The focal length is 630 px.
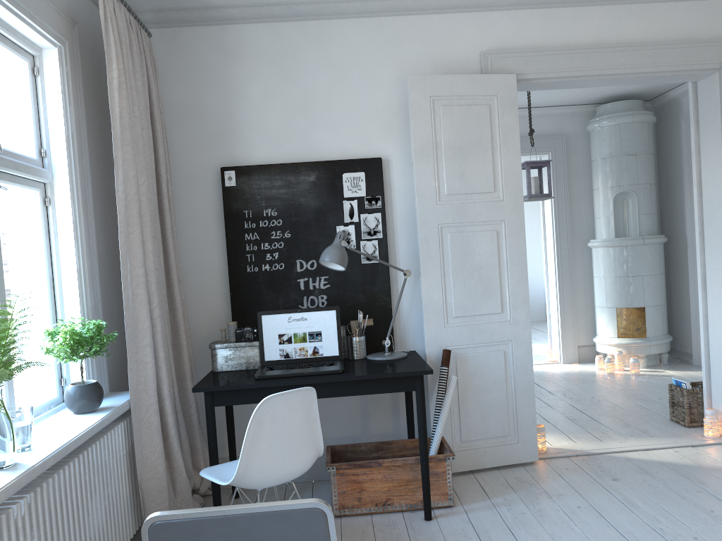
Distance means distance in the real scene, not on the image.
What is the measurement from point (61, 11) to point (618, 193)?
17.7ft

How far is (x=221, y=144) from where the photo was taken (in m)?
3.71

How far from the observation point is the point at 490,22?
3759mm

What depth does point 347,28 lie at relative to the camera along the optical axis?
3717mm

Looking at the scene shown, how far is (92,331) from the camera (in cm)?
264

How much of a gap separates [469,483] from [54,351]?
2.29 meters

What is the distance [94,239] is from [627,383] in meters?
4.78

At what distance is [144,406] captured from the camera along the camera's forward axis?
2934 millimetres

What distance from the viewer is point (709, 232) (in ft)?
13.3

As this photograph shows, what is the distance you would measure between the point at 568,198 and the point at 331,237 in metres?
4.02

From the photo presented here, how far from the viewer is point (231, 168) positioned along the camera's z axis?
12.0 feet

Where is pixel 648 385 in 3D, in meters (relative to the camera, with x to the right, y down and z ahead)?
(2.58, 0.93, 5.62)

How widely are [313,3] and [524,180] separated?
2436mm

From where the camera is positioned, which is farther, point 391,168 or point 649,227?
point 649,227

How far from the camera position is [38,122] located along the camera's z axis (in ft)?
9.05

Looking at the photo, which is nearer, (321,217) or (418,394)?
(418,394)

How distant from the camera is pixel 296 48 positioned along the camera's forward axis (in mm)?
3707

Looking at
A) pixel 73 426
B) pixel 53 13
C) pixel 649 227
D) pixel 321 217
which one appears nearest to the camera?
pixel 73 426

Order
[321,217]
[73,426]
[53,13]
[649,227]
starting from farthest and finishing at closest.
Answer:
1. [649,227]
2. [321,217]
3. [53,13]
4. [73,426]

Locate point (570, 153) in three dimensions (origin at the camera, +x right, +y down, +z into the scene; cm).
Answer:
(231, -141, 687)

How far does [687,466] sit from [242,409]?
2610 mm

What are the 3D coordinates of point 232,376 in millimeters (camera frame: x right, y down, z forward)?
(-664, 488, 3224)

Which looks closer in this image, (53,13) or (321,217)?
(53,13)
